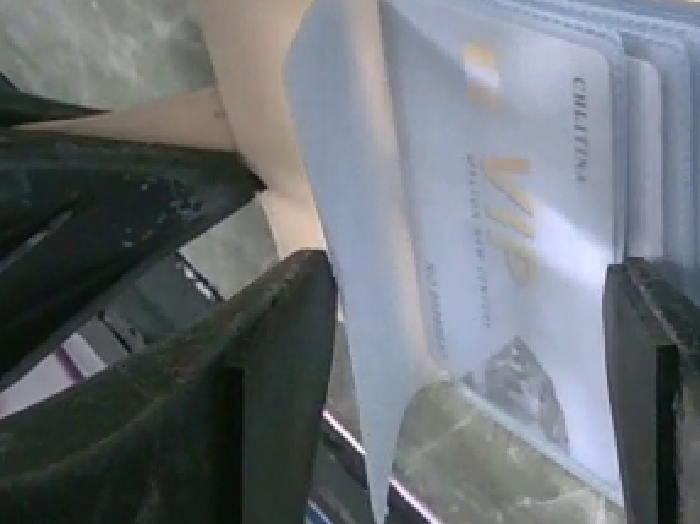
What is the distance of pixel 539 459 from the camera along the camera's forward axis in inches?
8.85

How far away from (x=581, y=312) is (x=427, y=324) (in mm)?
52

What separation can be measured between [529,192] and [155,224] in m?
0.10

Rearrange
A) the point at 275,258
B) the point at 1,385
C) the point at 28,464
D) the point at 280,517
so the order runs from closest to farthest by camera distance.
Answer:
the point at 28,464 → the point at 280,517 → the point at 1,385 → the point at 275,258

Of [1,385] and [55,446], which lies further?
[1,385]

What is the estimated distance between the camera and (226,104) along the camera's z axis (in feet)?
0.75

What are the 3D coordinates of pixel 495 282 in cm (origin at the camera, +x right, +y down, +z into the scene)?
(2.8, 0.4, 18.6)

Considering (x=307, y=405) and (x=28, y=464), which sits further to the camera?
(x=307, y=405)

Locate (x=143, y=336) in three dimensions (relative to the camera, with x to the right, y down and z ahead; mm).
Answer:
(-80, 28, 406)

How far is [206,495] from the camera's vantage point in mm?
89

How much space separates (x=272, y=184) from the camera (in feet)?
0.76

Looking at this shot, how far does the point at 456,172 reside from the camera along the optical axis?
0.18 metres

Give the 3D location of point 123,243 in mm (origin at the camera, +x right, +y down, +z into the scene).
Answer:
(-49, -5, 226)

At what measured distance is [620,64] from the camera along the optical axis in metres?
0.14

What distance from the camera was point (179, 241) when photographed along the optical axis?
23.3cm

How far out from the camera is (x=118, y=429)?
8.4cm

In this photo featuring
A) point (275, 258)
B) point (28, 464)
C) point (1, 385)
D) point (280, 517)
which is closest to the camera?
point (28, 464)

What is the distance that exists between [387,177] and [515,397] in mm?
53

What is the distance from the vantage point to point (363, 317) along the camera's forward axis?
7.94 inches

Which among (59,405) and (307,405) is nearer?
(59,405)

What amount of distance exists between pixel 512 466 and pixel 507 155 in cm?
9.9

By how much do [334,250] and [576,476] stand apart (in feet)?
0.25

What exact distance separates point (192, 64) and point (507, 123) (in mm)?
136
